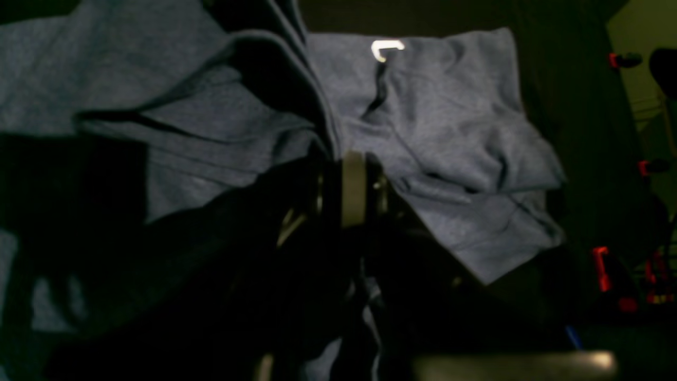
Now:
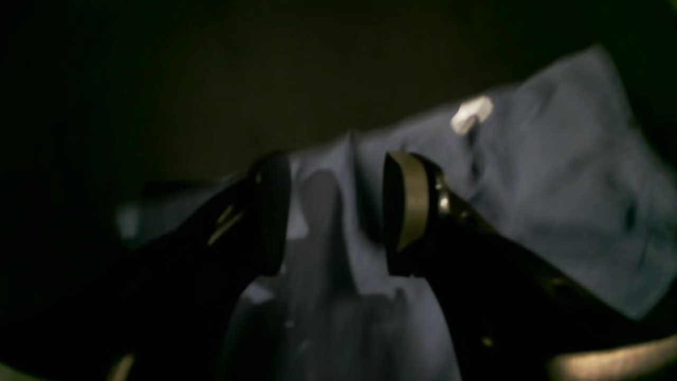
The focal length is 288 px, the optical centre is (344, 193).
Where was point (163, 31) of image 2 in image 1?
out of view
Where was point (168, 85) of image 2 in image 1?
out of view
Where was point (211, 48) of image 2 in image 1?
out of view
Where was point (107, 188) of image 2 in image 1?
out of view
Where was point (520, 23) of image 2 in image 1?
out of view
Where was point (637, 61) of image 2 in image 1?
[539, 64]
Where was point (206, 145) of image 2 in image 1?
out of view
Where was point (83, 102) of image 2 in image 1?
out of view
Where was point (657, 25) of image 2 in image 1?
[559, 43]
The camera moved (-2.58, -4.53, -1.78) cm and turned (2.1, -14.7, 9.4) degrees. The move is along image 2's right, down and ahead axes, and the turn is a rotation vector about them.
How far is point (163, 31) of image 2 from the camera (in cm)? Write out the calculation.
Same point in image 1: out of view, so can't triangulate
Estimated depth ≈ 19.0 cm
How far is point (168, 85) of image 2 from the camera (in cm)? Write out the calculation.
Same point in image 1: out of view, so can't triangulate
Estimated depth ≈ 17.8 cm
